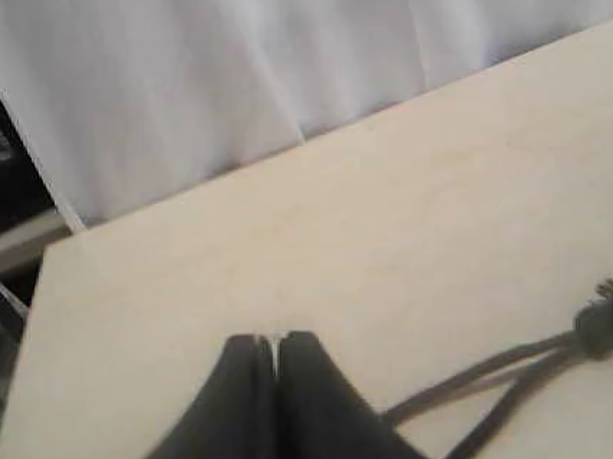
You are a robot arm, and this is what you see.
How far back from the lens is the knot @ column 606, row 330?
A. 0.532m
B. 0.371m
B.
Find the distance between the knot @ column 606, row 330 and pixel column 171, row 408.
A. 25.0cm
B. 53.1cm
A.
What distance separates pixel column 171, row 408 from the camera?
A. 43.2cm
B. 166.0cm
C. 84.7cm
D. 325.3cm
A.
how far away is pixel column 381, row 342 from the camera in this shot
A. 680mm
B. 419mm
B.
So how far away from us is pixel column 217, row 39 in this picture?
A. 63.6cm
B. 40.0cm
A.
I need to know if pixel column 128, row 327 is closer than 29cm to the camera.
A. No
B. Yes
A.
